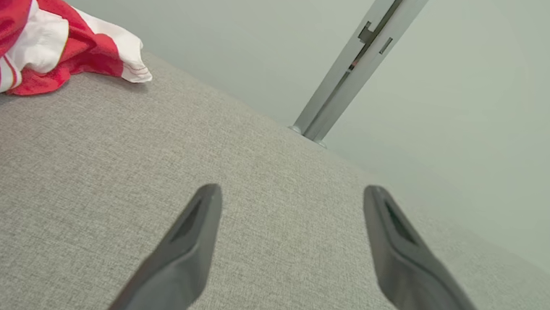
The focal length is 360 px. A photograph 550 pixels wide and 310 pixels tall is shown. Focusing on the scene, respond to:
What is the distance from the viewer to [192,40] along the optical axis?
72.4cm

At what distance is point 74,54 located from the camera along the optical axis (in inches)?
11.87

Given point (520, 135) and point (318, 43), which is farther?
point (520, 135)

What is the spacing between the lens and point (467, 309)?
65mm

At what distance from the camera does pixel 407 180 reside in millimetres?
864

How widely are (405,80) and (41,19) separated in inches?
25.54

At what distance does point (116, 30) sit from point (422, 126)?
66.0 cm

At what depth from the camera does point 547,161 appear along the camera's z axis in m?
0.817

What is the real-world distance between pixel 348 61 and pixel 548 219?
706mm

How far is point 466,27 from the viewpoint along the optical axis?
26.73 inches

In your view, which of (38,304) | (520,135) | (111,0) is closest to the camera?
(38,304)

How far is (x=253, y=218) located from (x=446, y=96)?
0.628 meters

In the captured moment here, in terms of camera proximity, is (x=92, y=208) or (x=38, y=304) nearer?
(x=38, y=304)

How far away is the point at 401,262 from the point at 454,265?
0.385m

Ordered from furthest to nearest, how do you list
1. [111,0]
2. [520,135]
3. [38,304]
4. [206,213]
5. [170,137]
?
[520,135]
[111,0]
[170,137]
[38,304]
[206,213]

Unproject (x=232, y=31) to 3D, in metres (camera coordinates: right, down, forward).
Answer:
(-0.083, -0.243, 0.711)

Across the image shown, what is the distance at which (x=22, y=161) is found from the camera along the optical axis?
0.221m

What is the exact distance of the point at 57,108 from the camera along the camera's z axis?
0.271 m

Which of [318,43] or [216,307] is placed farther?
[318,43]

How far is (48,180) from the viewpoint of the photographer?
219mm

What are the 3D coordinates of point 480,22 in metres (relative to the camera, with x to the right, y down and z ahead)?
(0.391, -0.252, 0.672)

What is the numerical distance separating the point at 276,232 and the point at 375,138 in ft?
1.913

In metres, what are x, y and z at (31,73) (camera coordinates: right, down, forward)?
(-0.183, -0.061, 0.265)
